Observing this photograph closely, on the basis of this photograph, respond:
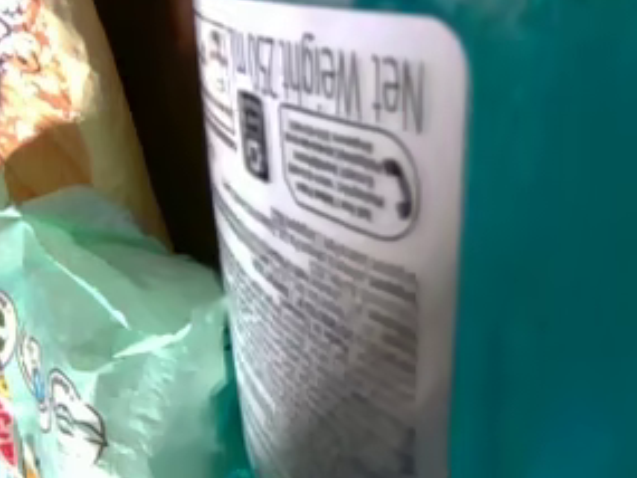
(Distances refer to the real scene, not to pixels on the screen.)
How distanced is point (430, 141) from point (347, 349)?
0.77 inches

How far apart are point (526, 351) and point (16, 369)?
0.116 metres

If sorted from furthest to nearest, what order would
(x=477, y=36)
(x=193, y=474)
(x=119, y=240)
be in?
(x=119, y=240) > (x=193, y=474) > (x=477, y=36)

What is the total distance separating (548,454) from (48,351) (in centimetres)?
9.4

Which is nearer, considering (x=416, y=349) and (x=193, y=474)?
(x=416, y=349)

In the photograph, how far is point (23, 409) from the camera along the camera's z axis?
146 millimetres

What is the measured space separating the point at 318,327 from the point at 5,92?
99 mm

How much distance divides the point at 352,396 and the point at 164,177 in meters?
0.100

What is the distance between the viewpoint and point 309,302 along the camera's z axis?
0.063 meters

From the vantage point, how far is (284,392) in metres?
0.070

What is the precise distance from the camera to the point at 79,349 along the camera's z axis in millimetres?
121

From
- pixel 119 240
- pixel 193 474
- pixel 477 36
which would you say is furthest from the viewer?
pixel 119 240

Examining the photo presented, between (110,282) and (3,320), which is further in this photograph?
(3,320)

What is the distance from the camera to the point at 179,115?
145 mm

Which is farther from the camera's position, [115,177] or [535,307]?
[115,177]

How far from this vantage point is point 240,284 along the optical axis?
76 millimetres

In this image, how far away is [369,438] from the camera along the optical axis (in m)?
0.062

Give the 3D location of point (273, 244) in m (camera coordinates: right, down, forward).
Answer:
(-0.004, 0.001, 0.066)

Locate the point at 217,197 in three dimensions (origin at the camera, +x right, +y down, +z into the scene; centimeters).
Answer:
(-1.0, -0.4, 7.7)

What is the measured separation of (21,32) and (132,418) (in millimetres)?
69

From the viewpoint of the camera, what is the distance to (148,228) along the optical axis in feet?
0.455

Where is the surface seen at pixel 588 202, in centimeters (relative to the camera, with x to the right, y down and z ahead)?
(2.0, -0.3, 5.3)

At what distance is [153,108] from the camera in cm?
15.2
